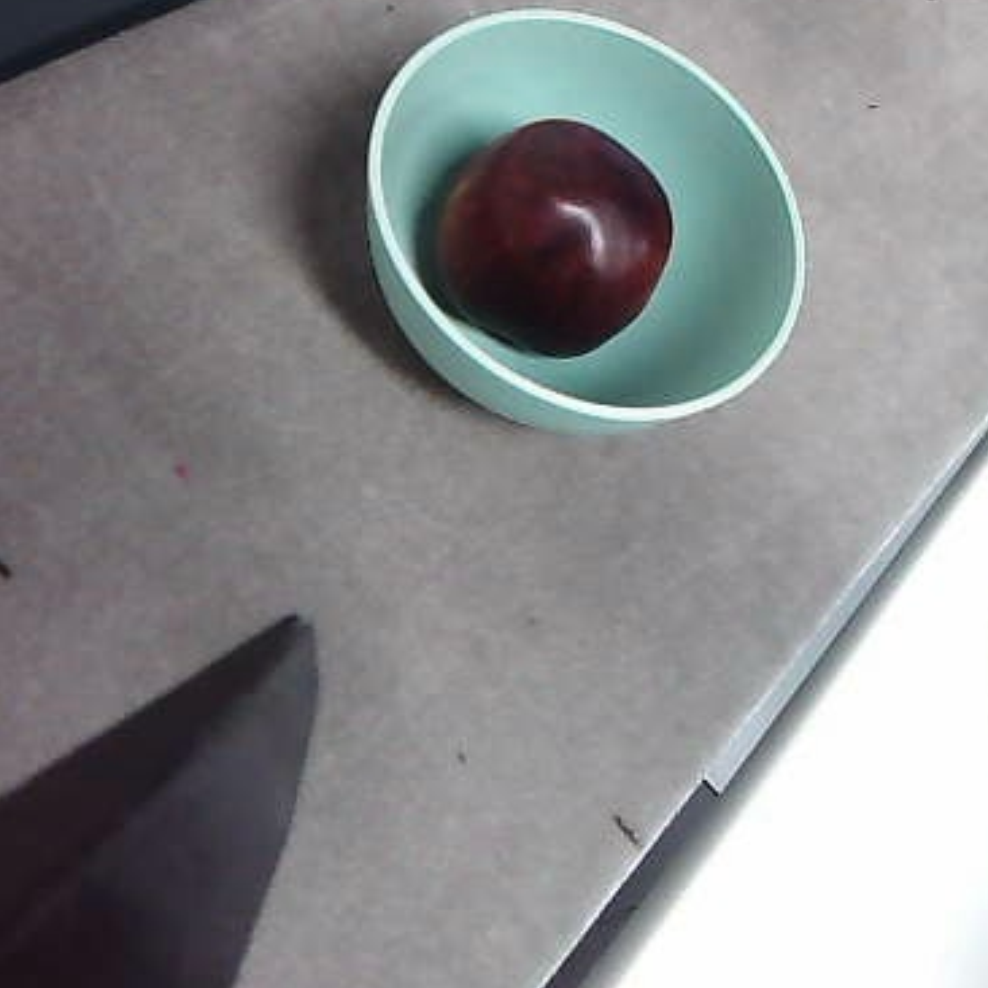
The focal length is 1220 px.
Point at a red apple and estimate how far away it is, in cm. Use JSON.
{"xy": [554, 225], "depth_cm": 30.7}
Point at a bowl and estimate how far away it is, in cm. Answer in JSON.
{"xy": [508, 71], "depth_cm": 35.0}
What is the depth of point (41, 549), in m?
0.279
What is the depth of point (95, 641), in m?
0.276
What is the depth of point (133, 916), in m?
0.088
